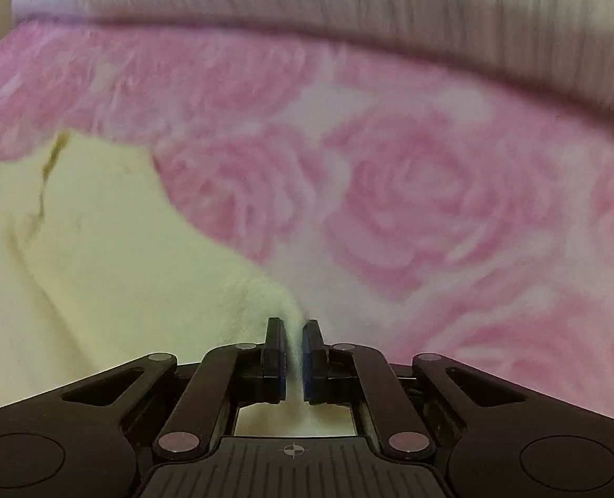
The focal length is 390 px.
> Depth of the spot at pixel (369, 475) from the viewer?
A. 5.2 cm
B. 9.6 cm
A
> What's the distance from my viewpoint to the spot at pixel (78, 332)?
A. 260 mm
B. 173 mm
B
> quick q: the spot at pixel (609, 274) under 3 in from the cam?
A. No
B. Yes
A
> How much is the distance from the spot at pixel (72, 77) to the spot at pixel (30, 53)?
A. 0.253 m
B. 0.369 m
A
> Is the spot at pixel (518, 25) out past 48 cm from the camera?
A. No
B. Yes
A
